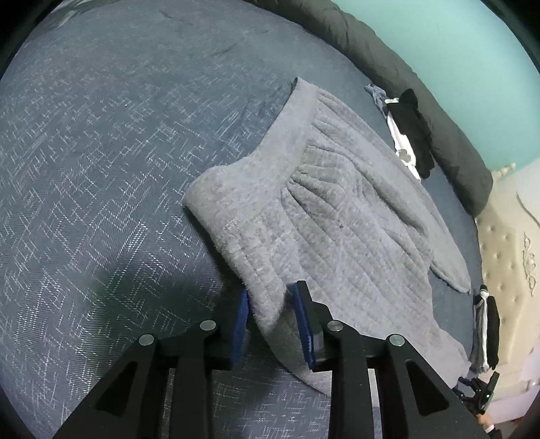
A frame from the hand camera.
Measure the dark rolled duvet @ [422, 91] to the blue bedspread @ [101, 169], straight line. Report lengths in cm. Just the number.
106.8
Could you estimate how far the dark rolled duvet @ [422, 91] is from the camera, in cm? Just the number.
57.4
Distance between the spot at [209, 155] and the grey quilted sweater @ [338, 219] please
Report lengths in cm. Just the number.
12.3
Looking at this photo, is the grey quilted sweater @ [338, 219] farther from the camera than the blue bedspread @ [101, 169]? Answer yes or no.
Yes
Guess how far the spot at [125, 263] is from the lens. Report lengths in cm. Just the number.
10.6
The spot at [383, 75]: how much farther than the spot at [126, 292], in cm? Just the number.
43.8
